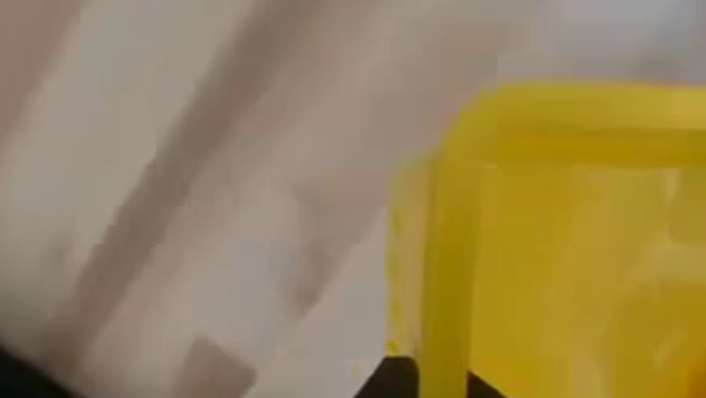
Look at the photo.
Find the distance between the point at <152, 278> and the camera. Round it.
About 0.32m.
Work out how far the point at <31, 373> is from the camera's viewpoint. Round it.
About 0.33m.
What distance is the point at <249, 93> from the camera at? Round it.
About 0.30m.
How big is the depth gap between the point at <399, 62> and the point at <529, 273>? Round it.
About 0.15m.
distance camera the point at <517, 65>
Round it.
About 0.29m.
Estimate how far from the lens the point at <541, 228> is. Round it.
About 0.15m.
